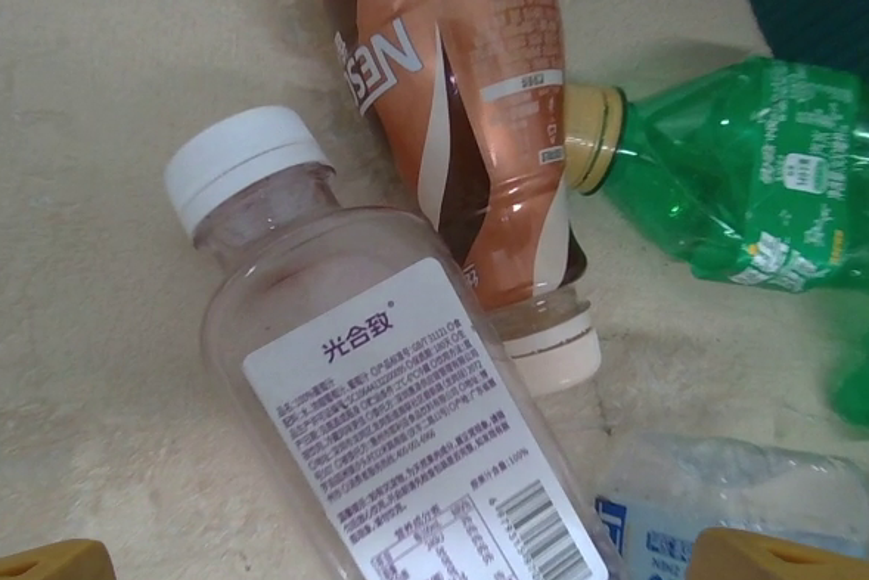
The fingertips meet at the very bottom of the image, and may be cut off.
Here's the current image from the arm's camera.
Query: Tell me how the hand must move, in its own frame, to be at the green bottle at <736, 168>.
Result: 10.0cm right; 4.6cm up; 10.5cm forward
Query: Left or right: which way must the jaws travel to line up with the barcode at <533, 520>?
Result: Right
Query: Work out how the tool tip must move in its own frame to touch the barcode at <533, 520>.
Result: 3.3cm right; 2.6cm down; 3.8cm forward
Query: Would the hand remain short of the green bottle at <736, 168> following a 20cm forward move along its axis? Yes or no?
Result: No
